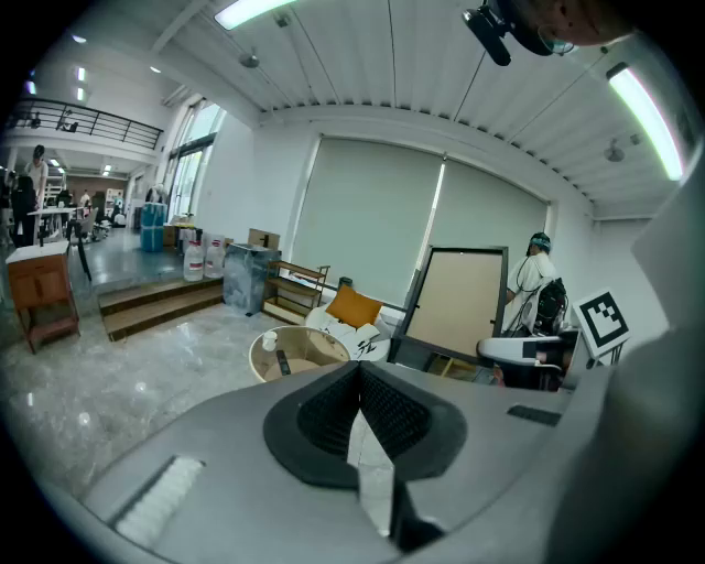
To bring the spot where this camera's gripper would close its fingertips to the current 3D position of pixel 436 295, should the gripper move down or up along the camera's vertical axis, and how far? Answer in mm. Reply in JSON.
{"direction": "up", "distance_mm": 25}

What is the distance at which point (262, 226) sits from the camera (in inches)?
84.92

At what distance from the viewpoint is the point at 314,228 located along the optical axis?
7.289 feet

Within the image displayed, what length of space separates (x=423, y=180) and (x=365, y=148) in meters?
0.893

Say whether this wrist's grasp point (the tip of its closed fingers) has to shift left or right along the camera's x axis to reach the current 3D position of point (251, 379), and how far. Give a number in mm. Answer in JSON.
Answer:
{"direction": "left", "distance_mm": 796}

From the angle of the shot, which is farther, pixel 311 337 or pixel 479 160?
pixel 479 160

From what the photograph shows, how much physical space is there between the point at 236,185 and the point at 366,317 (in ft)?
9.341

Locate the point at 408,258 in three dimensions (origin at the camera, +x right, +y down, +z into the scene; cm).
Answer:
(67.1, -27.4, 205.3)

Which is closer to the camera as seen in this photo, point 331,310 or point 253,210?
point 331,310

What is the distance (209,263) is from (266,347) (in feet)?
6.811

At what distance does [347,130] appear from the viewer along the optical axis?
1808 mm

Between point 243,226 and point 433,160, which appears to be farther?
point 243,226

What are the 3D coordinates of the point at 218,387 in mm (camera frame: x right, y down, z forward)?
(-961, 757, 853)

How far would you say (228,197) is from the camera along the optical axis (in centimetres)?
221.1

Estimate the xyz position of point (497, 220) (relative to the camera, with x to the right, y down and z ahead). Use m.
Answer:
(1.849, -0.770, 1.716)

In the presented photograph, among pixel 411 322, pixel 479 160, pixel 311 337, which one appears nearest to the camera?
pixel 411 322

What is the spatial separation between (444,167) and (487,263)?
2257 millimetres

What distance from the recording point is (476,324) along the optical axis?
21.0cm

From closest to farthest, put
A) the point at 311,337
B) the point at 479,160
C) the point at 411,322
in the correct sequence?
the point at 411,322, the point at 311,337, the point at 479,160

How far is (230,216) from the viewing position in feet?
7.382

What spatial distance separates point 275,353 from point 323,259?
1.568 m

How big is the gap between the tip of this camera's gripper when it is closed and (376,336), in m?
1.644

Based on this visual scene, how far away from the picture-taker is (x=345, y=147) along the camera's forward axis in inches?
76.41

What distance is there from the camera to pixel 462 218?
1.818m

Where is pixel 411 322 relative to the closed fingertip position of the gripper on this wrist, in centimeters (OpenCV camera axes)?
(9.1, 2.2, 17.1)

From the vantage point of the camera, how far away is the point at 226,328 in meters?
1.447

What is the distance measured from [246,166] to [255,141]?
0.448 m
